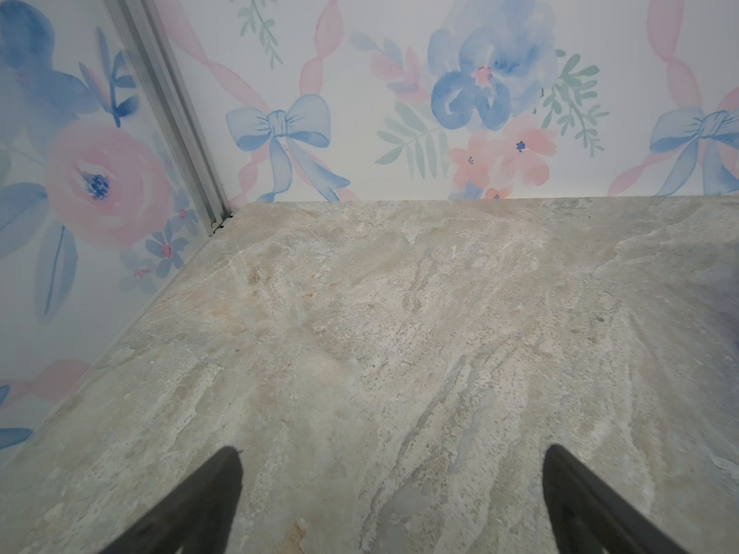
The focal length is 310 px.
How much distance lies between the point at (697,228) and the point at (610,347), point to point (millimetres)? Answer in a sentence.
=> It comes to 239 mm.
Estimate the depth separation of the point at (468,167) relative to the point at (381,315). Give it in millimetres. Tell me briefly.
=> by 147 mm
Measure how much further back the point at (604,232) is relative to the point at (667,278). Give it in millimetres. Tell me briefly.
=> Roughly 68 mm farther from the camera.
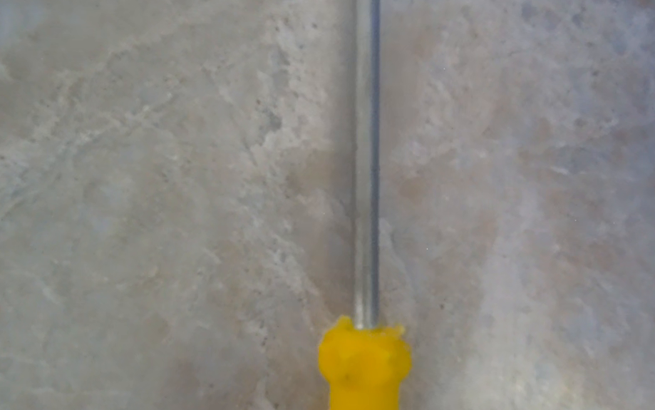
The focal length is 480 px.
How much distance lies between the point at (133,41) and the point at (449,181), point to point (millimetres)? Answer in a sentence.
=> It comes to 69 mm.
